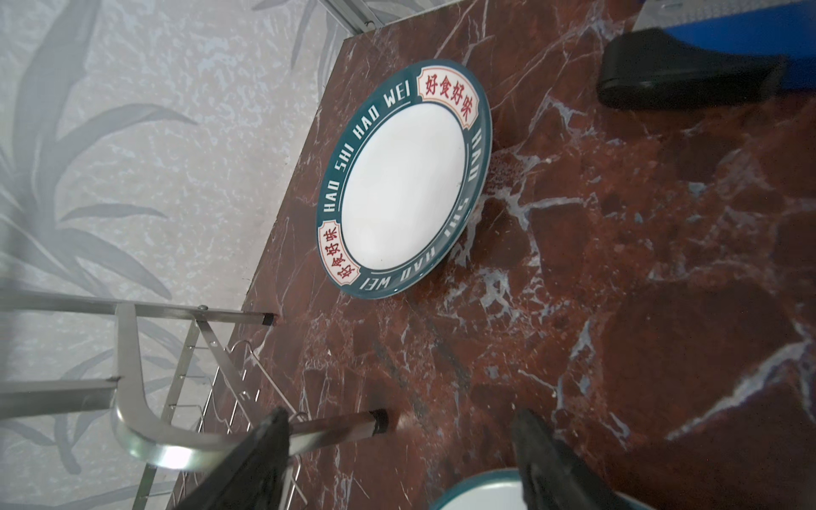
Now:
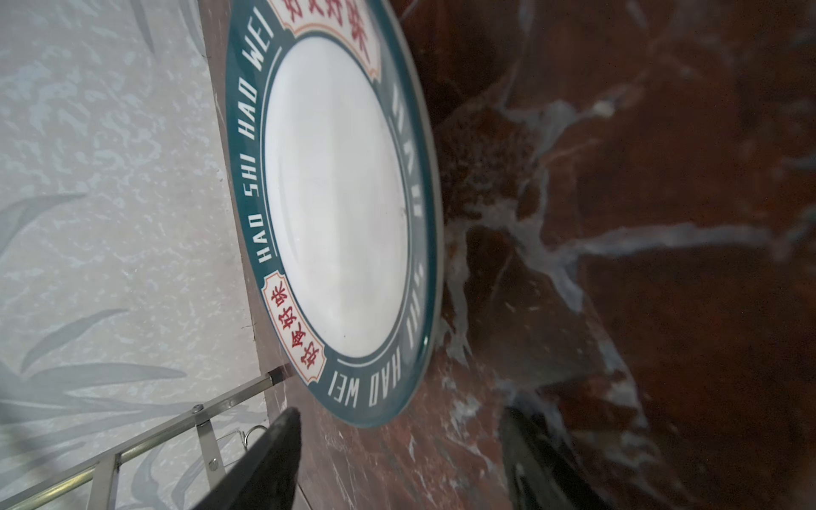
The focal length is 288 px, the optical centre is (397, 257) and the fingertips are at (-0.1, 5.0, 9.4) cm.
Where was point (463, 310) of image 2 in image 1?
[471, 237]
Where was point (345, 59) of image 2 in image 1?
[450, 118]
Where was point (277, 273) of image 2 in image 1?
[334, 221]
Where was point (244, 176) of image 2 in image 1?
[340, 157]
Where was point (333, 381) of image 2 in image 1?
[365, 282]
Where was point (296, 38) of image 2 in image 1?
[423, 101]
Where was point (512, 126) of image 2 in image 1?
[517, 161]
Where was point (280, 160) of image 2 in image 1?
[373, 155]
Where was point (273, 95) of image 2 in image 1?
[388, 122]
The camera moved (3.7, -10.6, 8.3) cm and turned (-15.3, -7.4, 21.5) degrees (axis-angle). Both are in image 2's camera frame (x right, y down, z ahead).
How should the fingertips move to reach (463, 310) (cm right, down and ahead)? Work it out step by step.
Match in image 1: (471, 237)
Lens distortion: small
Corrected for the turn = (471, 237) rotated by (15.3, 7.4, -21.5) degrees = (489, 118)
Parallax in y = 118 − 310 = -192 px
Pixels from centre = 118 − 257 = -139 px
Depth = (focal length × move down − pixels from centre × move ahead) / parallax = (288 × (-10.6) − (-139) × 8.3) / (-192) = (-3052.8 − (-1153.7)) / (-192) = -1899.1 / (-192) = 9.9 cm
Right of the camera = (x − centre x) × depth / focal length = (463 − 397) × 9.9 / 288 = 2.3 cm
Down from the camera = (y − centre y) × depth / focal length = (310 − 257) × 9.9 / 288 = 1.8 cm
From the fingertips = (right, down, depth) − fingertips = (2.3, 1.8, 9.9) − (-0.1, 5.0, 9.4) = (2.4, -3.2, 0.5) cm
Between the fingers? no
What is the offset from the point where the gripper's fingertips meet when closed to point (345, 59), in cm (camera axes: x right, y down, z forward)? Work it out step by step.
Match in image 1: (450, 118)
Lens distortion: small, but non-square pixels can throw off triangulation
Depth by eye ≈ 11.0 cm
Right of the camera ≈ -2.0 cm
Down from the camera ≈ -7.1 cm
From the fingertips = (right, down, depth) − fingertips = (-2.0, -7.1, 11.0) − (-0.1, 5.0, 9.4) = (-1.9, -12.1, 1.6) cm
Between the fingers? no
